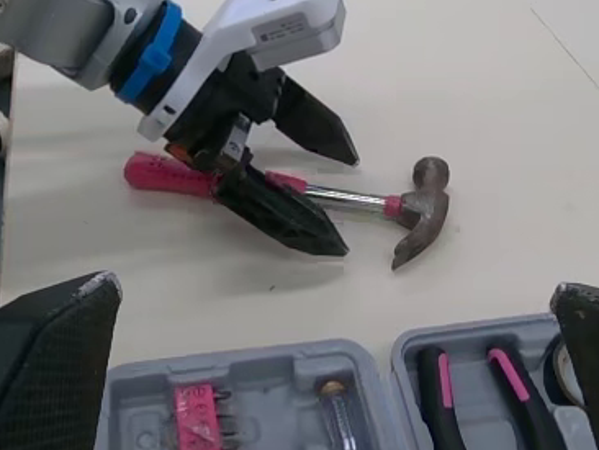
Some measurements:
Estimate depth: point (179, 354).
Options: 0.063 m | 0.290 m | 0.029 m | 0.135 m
0.290 m
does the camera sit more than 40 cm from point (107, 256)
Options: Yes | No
No
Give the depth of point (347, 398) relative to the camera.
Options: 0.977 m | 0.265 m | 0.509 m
0.265 m
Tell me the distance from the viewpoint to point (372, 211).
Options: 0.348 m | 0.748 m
0.348 m
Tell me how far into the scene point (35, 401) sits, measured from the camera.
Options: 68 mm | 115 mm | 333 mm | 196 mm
68 mm
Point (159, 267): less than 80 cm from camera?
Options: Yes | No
Yes
